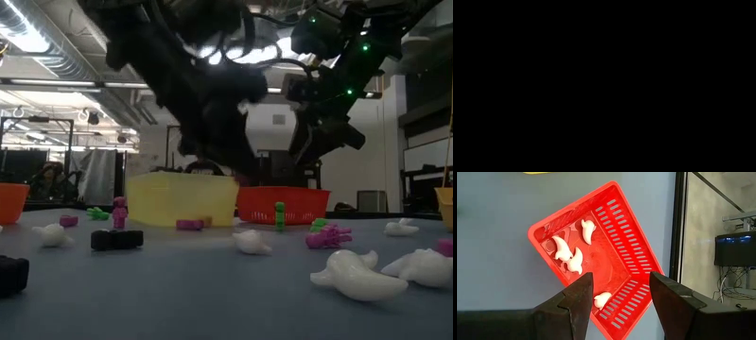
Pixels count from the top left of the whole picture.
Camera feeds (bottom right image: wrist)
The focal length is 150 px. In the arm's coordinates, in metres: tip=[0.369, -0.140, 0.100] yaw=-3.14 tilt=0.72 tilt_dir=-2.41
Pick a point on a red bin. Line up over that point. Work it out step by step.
Red bin: at (602, 251)
Spot straight below the gripper: (571, 277)
Error right in the image ~ 0.047 m
Error up in the image ~ 0.036 m
Image right, in the arm's axes = (cos(yaw), sin(yaw)) = (cos(-3.14), sin(-3.14)) = (-1.000, -0.002)
Image up, in the arm's axes = (-sin(yaw), cos(yaw)) = (0.002, -1.000)
Move = error right * image right + error up * image up = 0.047 * (-1.000, -0.002) + 0.036 * (0.002, -1.000) = (-0.047, -0.036) m
Target = tip + move = (0.369, -0.140) + (-0.047, -0.036) = (0.322, -0.176) m
Distance to move = sqrt((-0.047)**2 + (-0.036)**2) = 0.059 m
Lined up already (within 0.02 m)? 0.059 >= 0.02, so no
